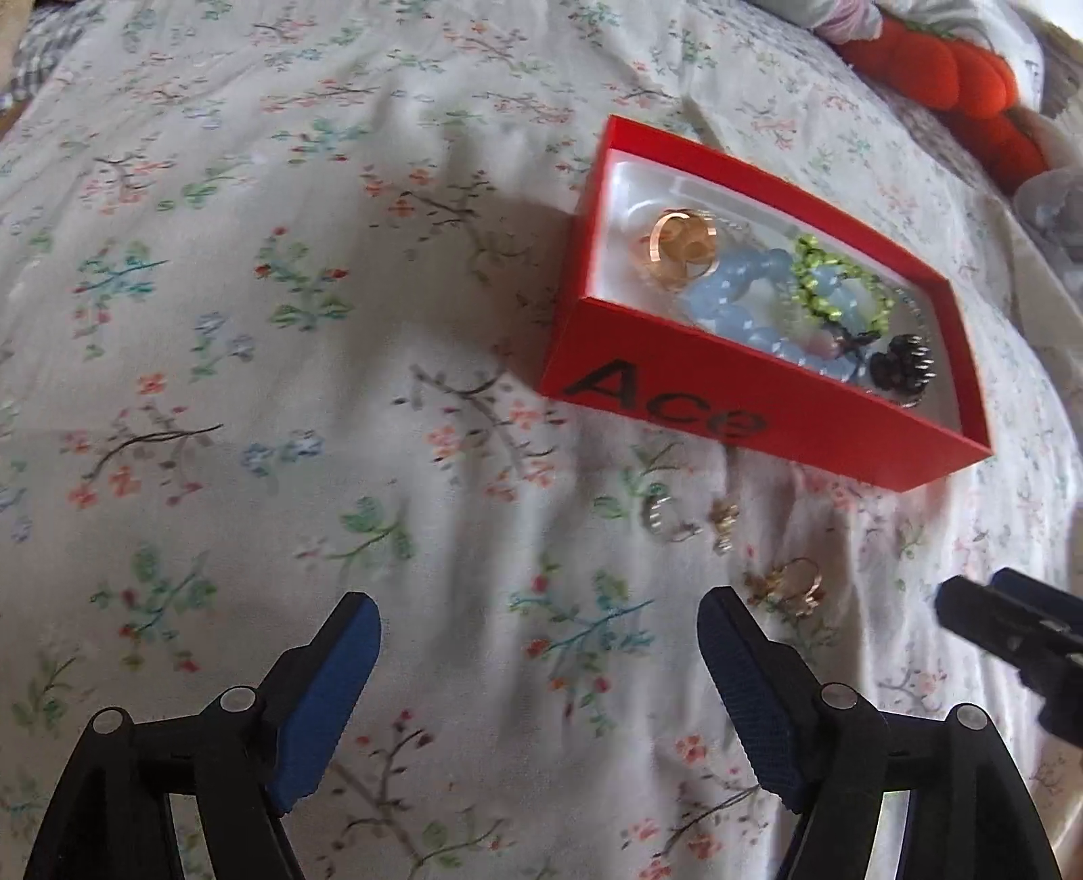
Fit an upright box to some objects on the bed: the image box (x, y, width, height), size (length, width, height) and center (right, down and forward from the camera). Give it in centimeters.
- red box: [540, 117, 452, 374], [19.0, 10.2, 6.3], [9.9, -4.7, 17.4] cm

